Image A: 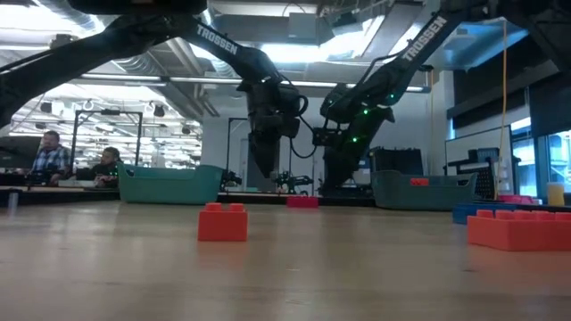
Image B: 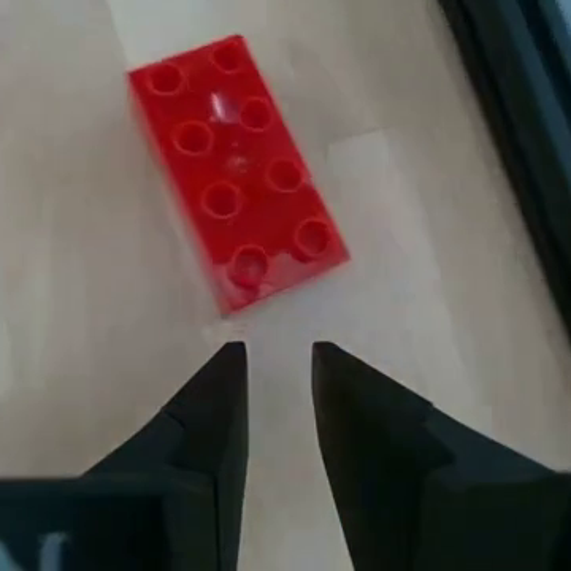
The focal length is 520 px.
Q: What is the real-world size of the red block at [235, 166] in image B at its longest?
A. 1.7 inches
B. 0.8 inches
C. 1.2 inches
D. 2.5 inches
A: D
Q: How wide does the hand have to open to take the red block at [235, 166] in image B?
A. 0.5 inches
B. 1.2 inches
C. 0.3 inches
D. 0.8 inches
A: B
